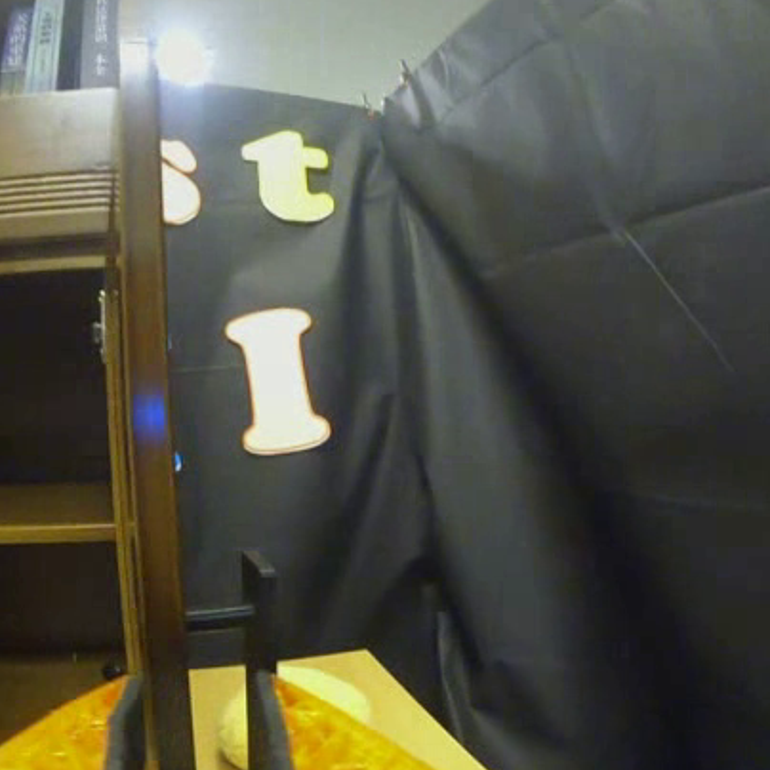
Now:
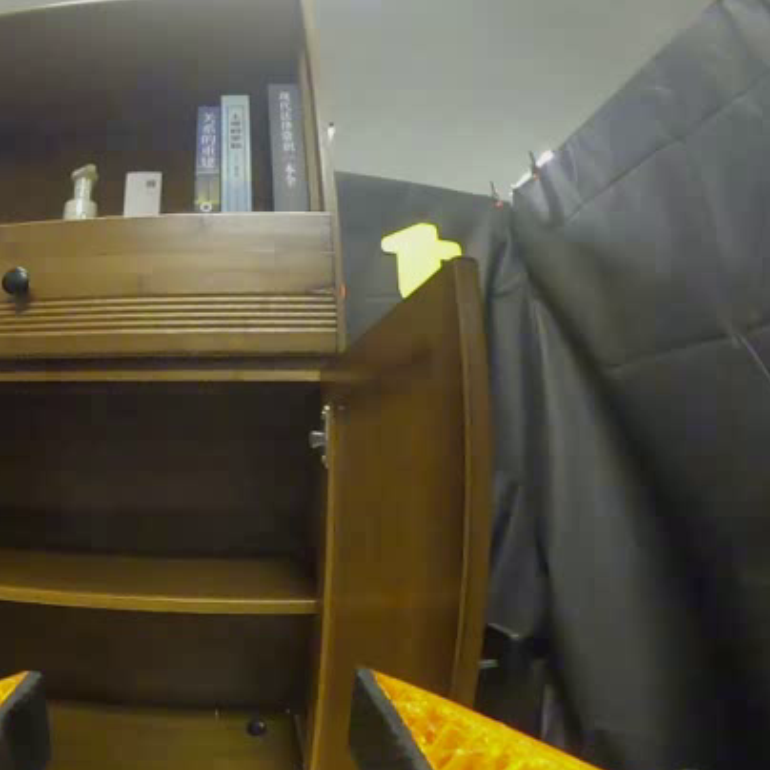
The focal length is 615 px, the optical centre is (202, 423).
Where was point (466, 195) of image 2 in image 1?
[335, 104]
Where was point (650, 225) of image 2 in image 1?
[525, 123]
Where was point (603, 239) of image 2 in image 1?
[476, 139]
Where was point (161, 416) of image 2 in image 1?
out of view
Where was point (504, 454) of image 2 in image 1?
[376, 367]
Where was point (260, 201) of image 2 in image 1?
[66, 95]
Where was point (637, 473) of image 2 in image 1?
[519, 380]
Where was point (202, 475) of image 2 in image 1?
[25, 397]
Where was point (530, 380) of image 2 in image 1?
[401, 289]
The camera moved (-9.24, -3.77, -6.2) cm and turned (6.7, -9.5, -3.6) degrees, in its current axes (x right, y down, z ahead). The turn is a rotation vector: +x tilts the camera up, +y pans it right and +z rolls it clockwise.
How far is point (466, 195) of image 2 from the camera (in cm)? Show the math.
Match in image 1: (335, 104)
Lens distortion: too large to triangulate
Estimated depth ≈ 142.7 cm
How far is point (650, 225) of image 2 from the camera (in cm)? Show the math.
Match in image 1: (525, 123)
Lens distortion: too large to triangulate
Estimated depth ≈ 81.7 cm
